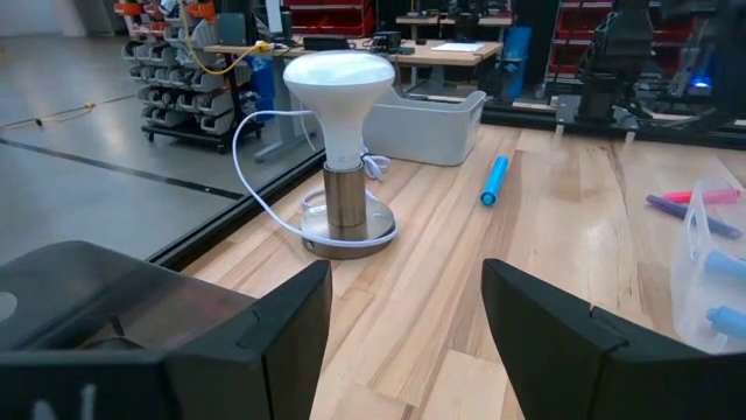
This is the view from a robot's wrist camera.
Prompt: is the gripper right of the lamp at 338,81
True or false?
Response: true

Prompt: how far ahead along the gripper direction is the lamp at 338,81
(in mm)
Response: 213 millimeters

